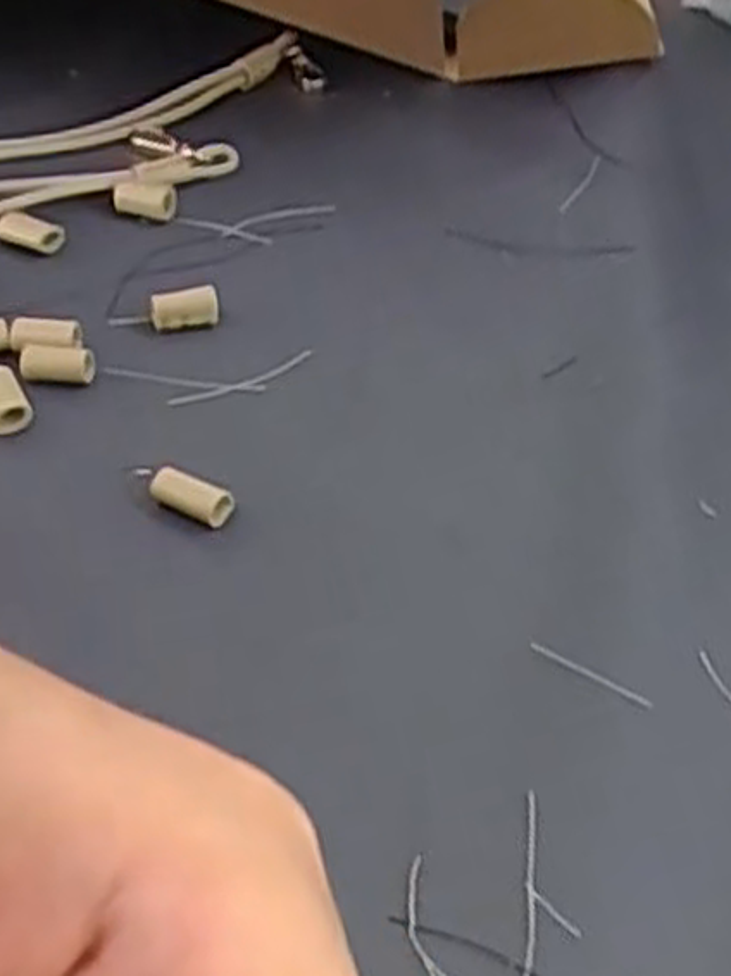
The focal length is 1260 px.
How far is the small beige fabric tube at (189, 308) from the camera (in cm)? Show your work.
Endpoints: (149, 314), (219, 304)
Physical span ≈ 2.2 cm
Apparent span = √((219 − 149)² + (314 − 304)²) = 71 px
Depth = focal length × physical span ÷ apparent span = 1260 × 2.2 ÷ 71 = 39.0 cm
